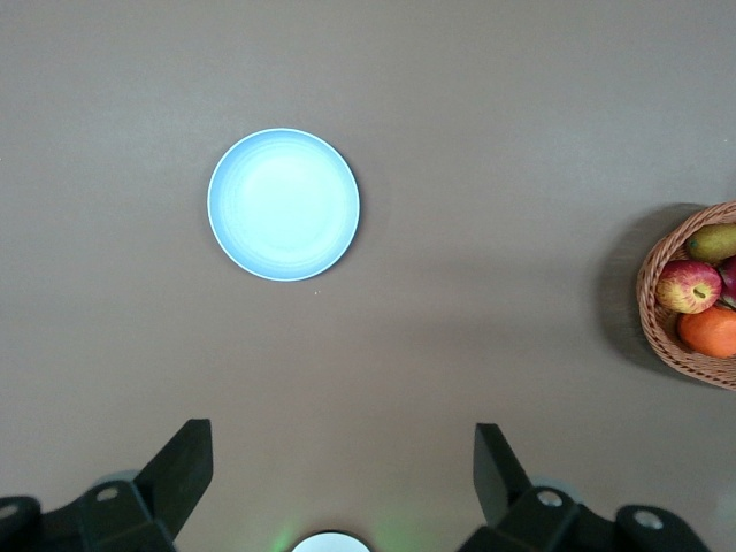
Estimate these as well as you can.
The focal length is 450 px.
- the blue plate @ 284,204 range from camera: 596 millimeters
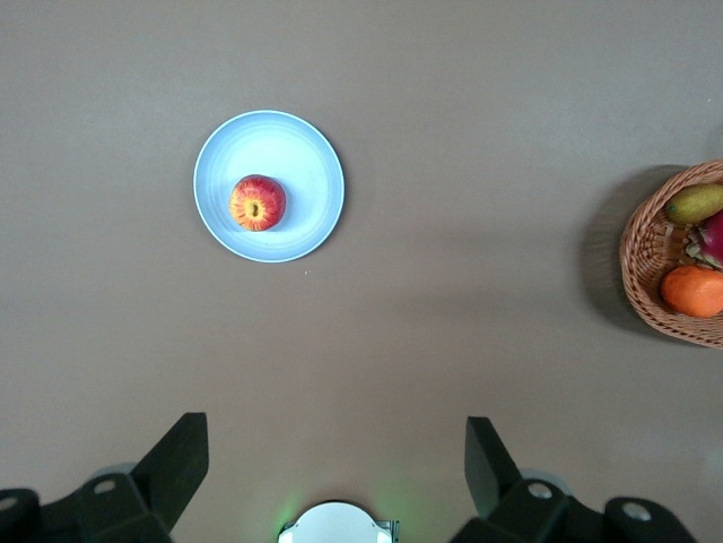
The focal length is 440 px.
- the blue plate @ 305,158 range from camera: 586 millimeters
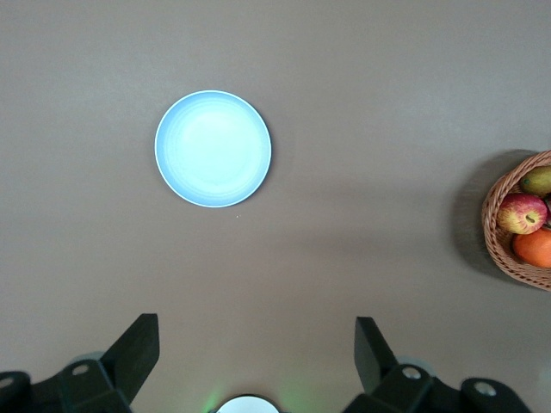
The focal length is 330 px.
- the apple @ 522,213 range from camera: 558 millimeters
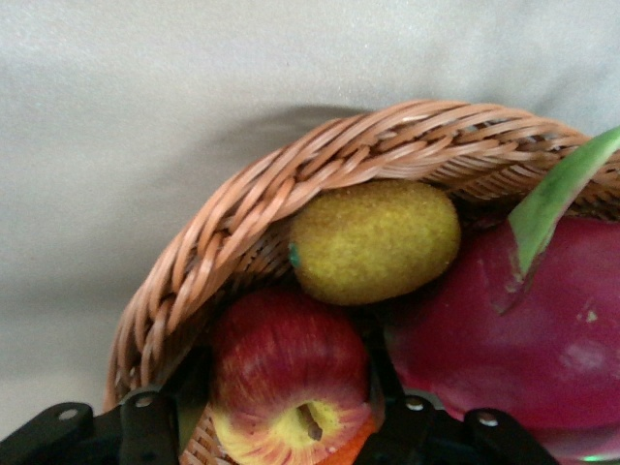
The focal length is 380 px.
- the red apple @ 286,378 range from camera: 132 millimeters
